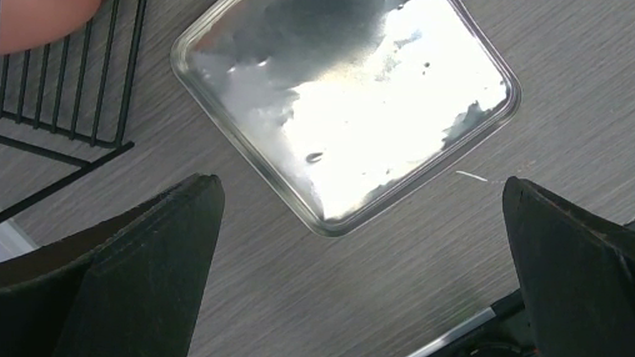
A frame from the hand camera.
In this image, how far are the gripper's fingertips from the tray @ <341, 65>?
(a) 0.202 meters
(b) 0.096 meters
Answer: a
